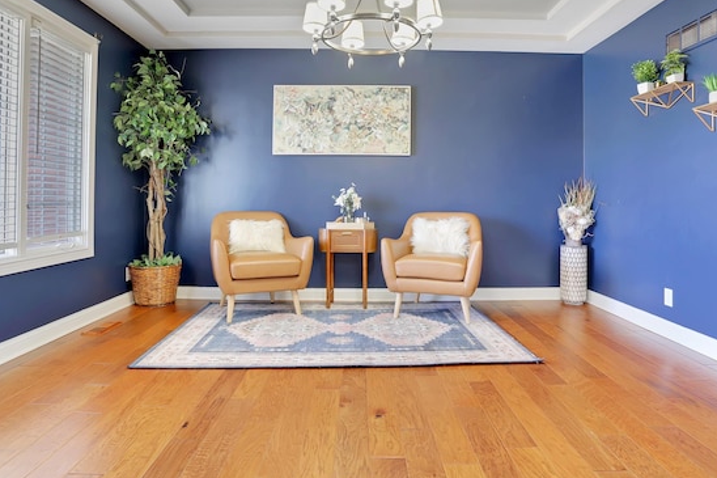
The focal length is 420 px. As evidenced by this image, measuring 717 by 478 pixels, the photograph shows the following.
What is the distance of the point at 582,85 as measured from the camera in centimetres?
421

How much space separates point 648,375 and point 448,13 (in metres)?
2.99

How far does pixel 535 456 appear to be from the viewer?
1.59 m

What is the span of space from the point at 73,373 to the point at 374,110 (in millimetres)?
3177

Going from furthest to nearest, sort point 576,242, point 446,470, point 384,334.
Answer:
point 576,242, point 384,334, point 446,470

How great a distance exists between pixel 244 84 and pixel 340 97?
96 centimetres

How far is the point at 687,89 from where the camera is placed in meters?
2.85

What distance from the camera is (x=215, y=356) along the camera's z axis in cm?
256

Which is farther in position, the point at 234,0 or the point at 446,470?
the point at 234,0

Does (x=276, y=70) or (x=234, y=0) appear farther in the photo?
(x=276, y=70)

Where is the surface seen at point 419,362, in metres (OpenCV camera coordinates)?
(0.35, 0.72, 2.51)

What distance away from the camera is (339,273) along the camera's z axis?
4.20 metres

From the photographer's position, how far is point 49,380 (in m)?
2.21

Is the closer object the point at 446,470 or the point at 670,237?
the point at 446,470

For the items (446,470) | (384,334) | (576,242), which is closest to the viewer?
(446,470)

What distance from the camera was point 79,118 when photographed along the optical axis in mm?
3181

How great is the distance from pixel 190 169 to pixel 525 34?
341cm

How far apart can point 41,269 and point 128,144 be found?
4.17 ft

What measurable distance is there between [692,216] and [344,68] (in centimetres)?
309

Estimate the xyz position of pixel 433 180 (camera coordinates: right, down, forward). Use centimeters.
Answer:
(75, -59, 420)

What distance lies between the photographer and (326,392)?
2.13 metres

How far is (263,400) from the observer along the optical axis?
2.03 metres

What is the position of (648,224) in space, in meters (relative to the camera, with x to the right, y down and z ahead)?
(2.25, -0.12, 3.32)
